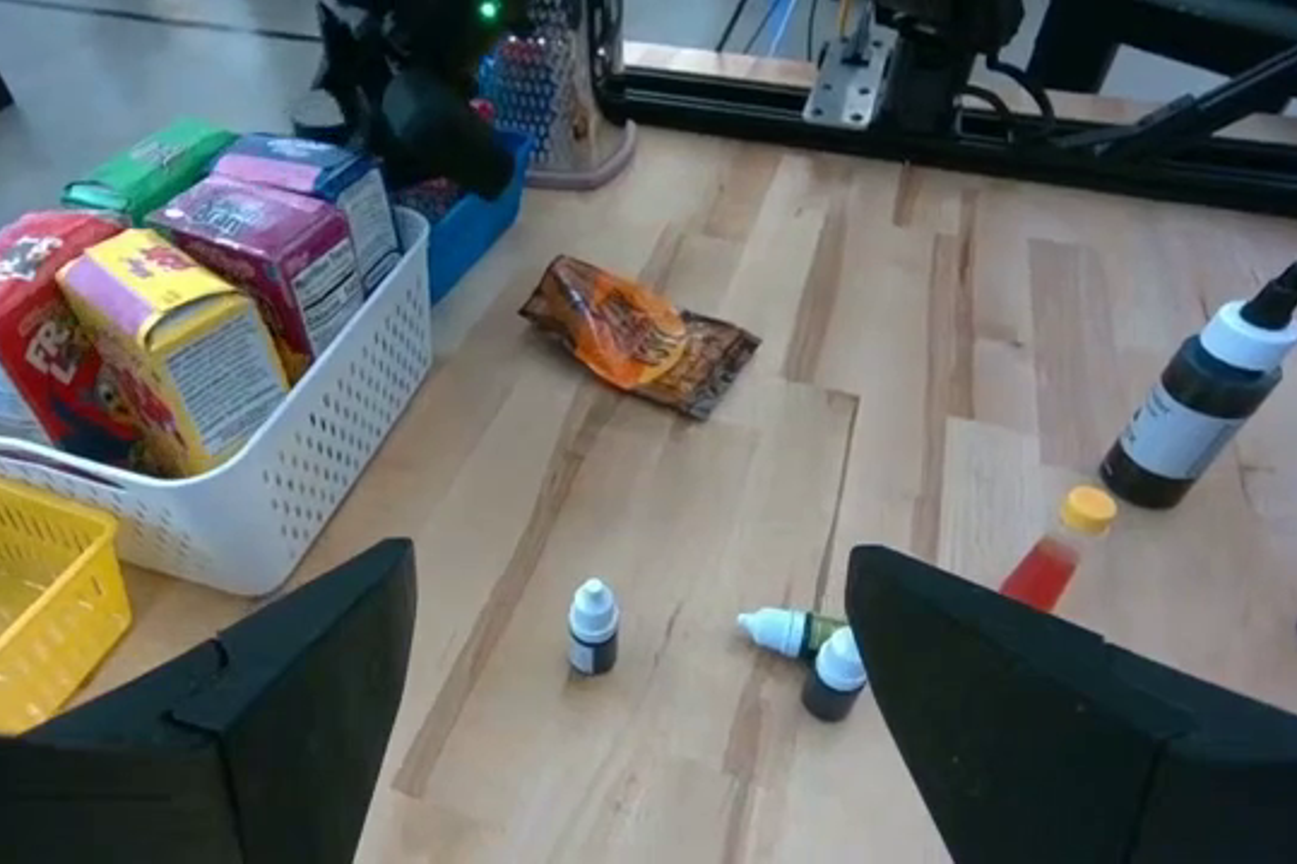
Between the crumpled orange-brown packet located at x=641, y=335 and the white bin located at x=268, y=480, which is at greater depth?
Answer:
the crumpled orange-brown packet
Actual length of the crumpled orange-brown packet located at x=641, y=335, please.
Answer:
118 mm
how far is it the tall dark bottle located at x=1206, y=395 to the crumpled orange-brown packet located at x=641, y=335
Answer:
250 mm
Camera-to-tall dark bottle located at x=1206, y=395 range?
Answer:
310 mm
